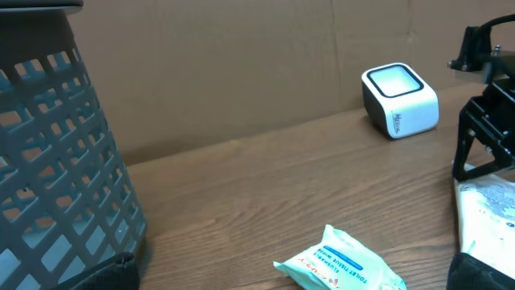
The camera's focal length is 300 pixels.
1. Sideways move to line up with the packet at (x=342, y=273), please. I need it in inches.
Right 2 in
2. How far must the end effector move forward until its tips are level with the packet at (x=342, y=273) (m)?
0.11 m
